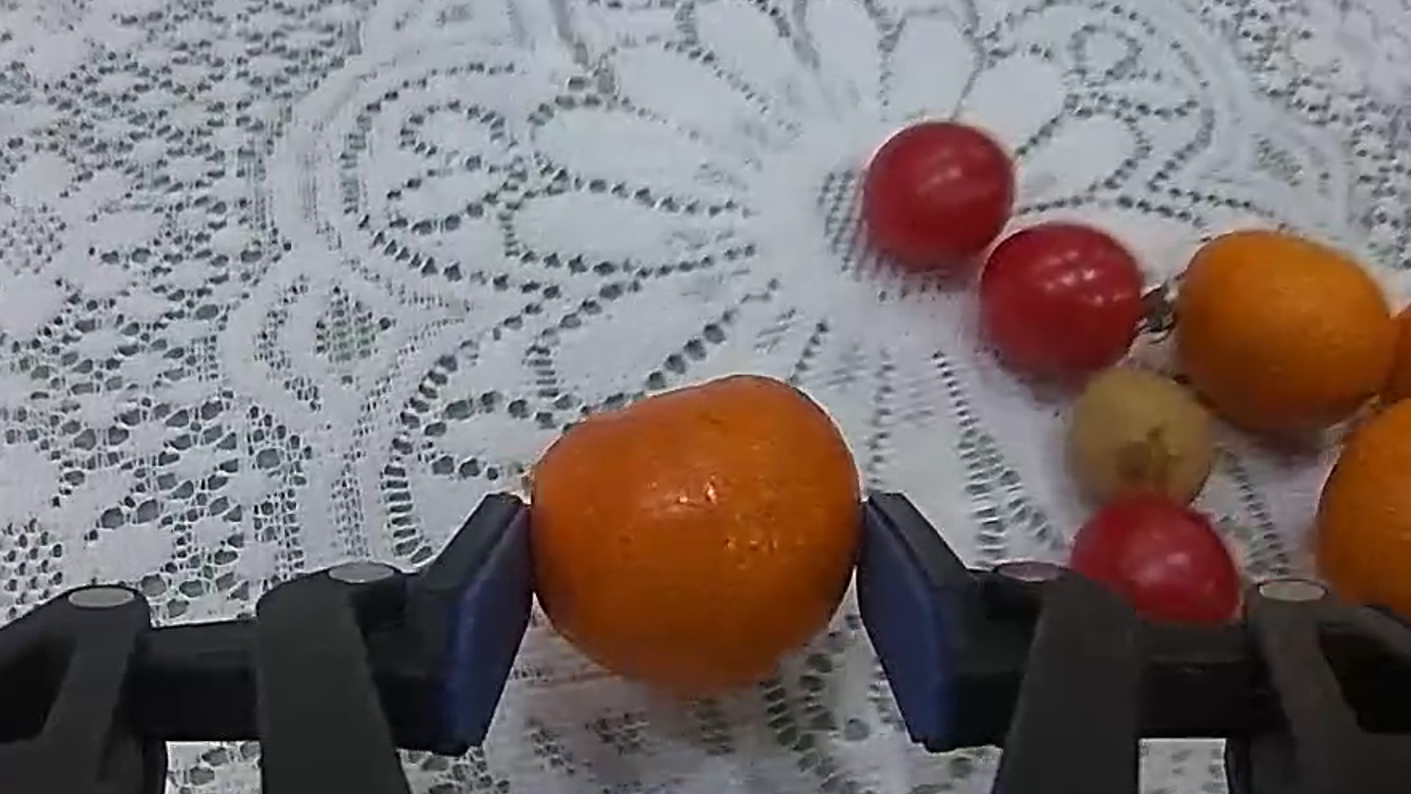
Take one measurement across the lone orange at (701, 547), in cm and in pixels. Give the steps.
Actual size ≈ 3.8 cm
Endpoints: (664, 392), (736, 690)
Size in pixels = √((736 - 664)² + (690 - 392)²) = 307 px
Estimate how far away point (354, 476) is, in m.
0.198
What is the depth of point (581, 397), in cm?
21.4
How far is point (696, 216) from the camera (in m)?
0.244
